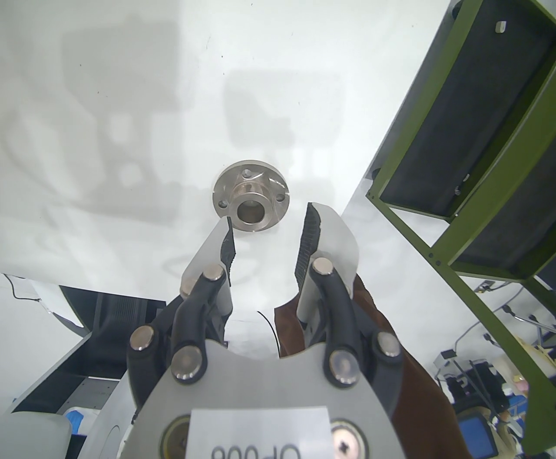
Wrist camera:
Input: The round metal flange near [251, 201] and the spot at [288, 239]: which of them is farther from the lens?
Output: the spot at [288, 239]
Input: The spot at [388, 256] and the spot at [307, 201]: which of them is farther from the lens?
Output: the spot at [388, 256]
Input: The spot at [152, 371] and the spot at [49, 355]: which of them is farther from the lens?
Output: the spot at [49, 355]
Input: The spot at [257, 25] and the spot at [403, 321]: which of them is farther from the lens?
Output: the spot at [403, 321]
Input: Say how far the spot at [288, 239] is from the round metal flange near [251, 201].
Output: 2in
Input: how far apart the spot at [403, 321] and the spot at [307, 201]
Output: 69in
